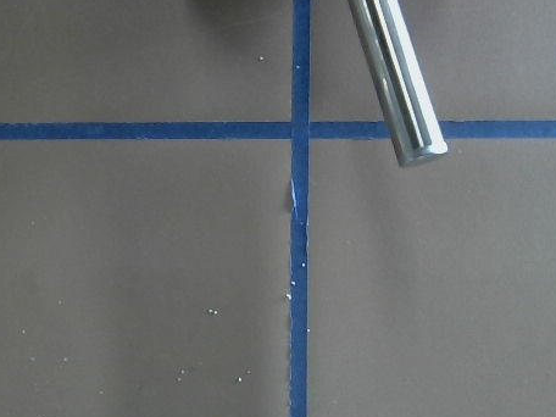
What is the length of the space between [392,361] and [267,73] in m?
0.179

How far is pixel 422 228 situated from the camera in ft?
1.037

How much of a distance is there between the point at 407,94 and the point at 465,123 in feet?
0.392

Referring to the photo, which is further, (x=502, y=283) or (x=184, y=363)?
(x=184, y=363)

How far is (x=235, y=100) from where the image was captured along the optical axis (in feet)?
1.060

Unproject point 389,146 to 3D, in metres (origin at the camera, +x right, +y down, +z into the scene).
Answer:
(0.063, -0.035, 0.316)

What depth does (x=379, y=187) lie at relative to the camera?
0.317m

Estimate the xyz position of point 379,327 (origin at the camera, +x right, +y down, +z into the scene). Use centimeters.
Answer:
(5.8, 6.7, 32.2)

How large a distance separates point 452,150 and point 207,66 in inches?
5.82

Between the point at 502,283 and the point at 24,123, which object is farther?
the point at 24,123

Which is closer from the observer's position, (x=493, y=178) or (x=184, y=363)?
(x=493, y=178)

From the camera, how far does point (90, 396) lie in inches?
13.48

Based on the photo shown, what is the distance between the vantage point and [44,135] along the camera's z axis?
33.6 centimetres

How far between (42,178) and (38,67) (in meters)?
0.065

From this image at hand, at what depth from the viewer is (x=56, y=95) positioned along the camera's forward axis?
334 mm

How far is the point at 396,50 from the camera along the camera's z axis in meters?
0.207

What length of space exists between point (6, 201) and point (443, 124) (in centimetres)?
25.9

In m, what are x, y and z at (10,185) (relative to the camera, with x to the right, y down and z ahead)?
(-0.158, -0.014, 0.340)

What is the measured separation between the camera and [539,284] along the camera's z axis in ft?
1.021

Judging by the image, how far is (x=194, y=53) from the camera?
1.063ft

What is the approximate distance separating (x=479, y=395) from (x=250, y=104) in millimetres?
210
